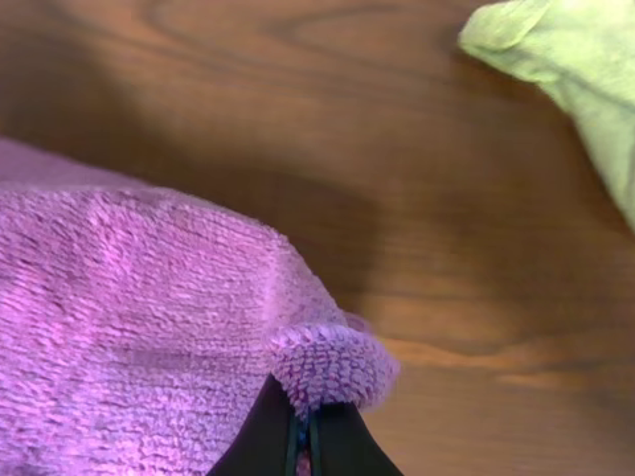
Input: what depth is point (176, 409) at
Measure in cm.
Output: 16.0
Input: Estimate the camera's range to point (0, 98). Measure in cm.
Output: 30.7
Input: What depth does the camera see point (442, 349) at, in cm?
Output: 29.7
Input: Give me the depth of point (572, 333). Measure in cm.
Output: 30.8
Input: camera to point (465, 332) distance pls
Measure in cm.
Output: 30.1
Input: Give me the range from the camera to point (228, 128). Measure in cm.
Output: 31.9
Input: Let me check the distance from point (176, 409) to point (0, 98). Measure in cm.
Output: 29.0
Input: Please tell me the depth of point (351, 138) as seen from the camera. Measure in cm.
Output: 32.6
